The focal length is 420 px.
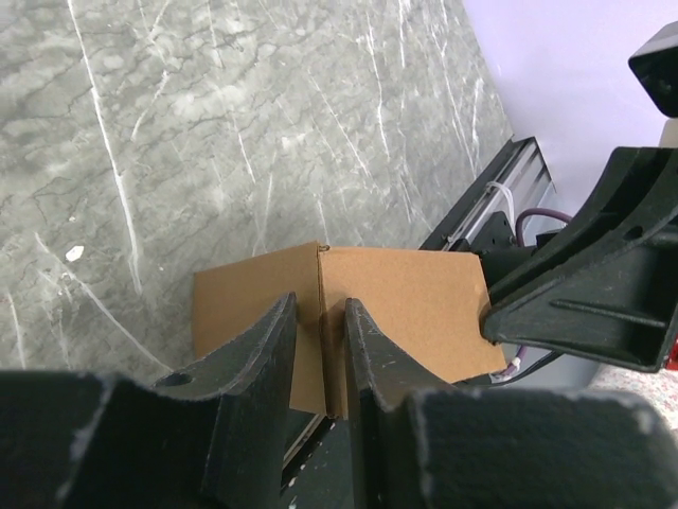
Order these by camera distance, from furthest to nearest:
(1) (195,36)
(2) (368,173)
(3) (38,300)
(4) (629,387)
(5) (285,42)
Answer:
(4) (629,387), (2) (368,173), (5) (285,42), (1) (195,36), (3) (38,300)

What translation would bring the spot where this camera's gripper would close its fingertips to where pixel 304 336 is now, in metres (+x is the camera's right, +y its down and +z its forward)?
(-0.006, 0.011, 0.001)

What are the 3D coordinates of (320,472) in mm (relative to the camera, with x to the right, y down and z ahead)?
(-11, 132, 253)

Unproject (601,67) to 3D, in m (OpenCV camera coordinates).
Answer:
(0.316, -0.227, 0.491)

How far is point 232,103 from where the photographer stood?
0.820 feet

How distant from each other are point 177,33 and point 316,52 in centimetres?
10.9

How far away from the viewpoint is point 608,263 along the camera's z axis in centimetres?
18.9

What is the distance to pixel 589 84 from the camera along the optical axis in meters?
0.507

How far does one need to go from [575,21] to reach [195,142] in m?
0.485

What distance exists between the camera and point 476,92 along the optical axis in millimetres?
486

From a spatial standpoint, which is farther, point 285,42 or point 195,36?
point 285,42

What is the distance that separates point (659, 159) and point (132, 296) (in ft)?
0.865

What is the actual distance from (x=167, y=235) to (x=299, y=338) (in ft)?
0.334

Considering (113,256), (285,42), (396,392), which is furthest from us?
(285,42)

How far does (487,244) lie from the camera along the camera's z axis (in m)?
0.431

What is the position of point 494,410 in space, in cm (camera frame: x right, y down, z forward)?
(1.2, 1.2, 3.2)

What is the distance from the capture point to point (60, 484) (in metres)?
0.032

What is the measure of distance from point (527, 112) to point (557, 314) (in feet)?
1.502

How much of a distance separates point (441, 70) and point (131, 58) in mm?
323

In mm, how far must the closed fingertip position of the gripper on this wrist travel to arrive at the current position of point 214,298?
74

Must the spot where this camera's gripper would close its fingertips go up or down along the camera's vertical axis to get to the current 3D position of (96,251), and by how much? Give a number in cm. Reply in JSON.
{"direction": "up", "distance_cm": 2.0}

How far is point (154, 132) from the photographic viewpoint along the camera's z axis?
0.702 feet

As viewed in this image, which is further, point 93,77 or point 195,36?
point 195,36

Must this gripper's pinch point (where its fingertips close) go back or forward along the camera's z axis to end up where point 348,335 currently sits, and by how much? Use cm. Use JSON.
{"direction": "back", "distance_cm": 3.2}

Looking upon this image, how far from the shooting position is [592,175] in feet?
1.888

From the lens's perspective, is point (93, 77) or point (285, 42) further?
point (285, 42)

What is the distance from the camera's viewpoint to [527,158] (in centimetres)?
56.2
